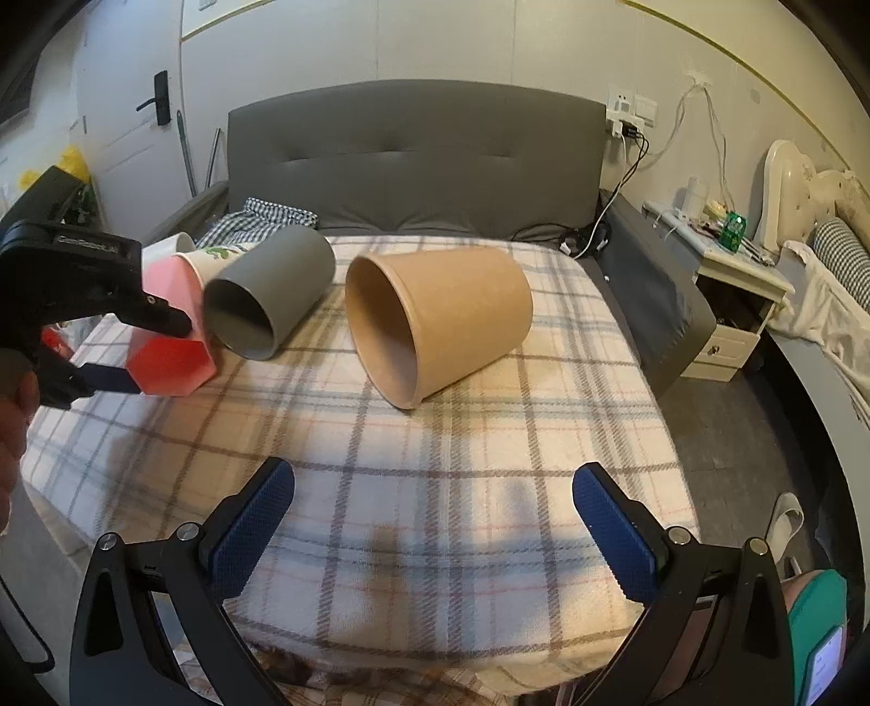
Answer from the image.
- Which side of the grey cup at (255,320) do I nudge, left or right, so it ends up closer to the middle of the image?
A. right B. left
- B
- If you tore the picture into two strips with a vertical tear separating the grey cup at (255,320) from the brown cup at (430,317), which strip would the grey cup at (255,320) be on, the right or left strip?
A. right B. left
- B
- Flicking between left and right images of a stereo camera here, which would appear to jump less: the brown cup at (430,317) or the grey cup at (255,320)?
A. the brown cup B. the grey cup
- B
